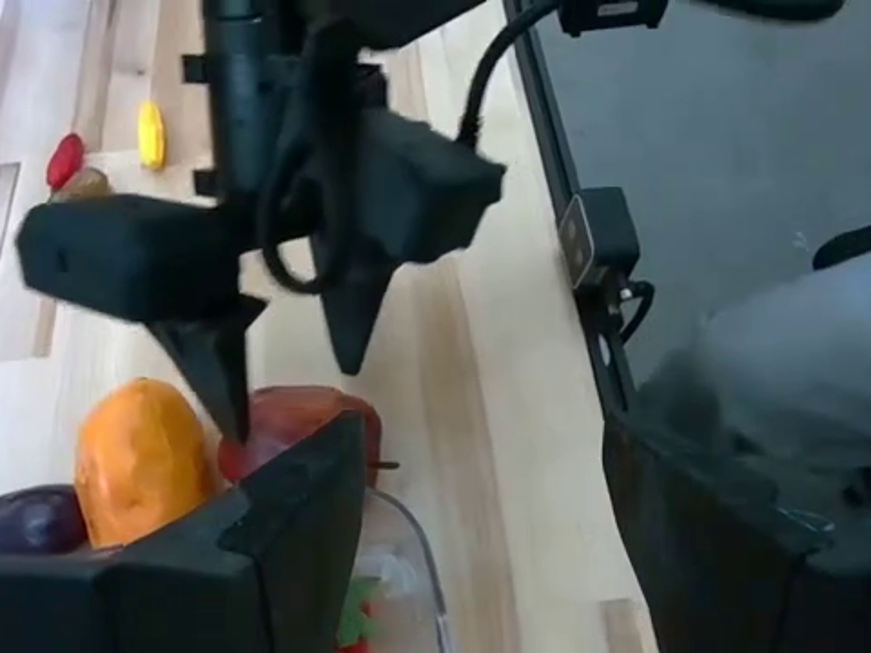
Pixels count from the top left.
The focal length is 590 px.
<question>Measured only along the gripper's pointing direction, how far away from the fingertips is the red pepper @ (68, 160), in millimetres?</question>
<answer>About 312 millimetres.</answer>
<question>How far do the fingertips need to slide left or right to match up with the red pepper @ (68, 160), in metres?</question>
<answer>Left by 0.258 metres.</answer>
